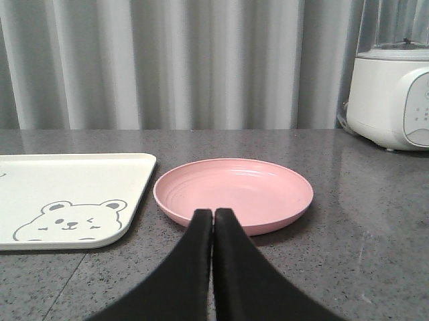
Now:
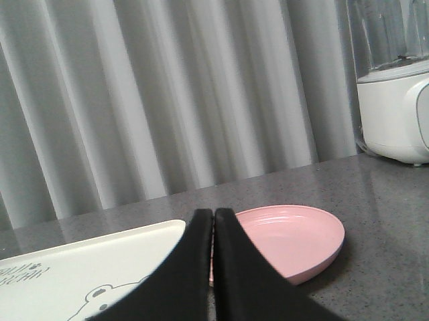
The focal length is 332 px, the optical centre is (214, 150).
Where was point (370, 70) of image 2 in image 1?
[372, 47]
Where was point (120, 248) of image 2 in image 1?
[85, 169]
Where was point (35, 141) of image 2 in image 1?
[6, 40]
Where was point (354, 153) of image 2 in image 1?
[333, 127]
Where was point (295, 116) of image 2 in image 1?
[287, 77]
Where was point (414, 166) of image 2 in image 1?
[387, 150]
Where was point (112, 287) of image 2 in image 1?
[71, 205]
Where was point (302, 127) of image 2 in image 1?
[290, 90]
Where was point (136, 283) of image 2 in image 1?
[97, 205]
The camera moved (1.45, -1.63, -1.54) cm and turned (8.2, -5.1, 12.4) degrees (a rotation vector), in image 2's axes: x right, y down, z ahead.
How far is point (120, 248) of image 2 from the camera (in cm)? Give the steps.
In image 1: (85, 169)
Lens distortion: small
Corrected for the turn = (85, 169) rotated by (-8.2, 5.1, -12.4) degrees = (127, 240)
Parallax in y = 240 - 248 = -8 px, too small to triangulate
Depth ≈ 55.9 cm
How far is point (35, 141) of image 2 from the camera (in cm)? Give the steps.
In image 1: (6, 40)
Lens distortion: small
Corrected for the turn = (6, 40) rotated by (-8.2, 5.1, -12.4) degrees = (37, 134)
Parallax in y = 134 - 141 = -7 px, too small to triangulate
Depth ≈ 82.8 cm
